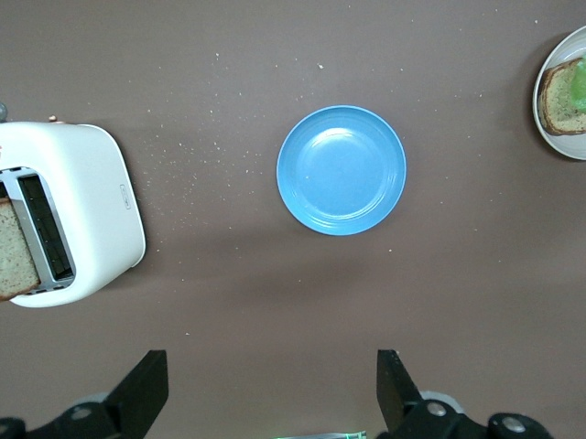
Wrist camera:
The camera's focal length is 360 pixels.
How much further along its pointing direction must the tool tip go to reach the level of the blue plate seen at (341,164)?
0.401 m
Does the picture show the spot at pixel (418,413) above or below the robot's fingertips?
below
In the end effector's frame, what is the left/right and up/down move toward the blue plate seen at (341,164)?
right: 0.080 m, then up: 0.120 m
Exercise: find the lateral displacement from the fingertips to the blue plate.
right: 0.080 m
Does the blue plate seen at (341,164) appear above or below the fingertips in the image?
above
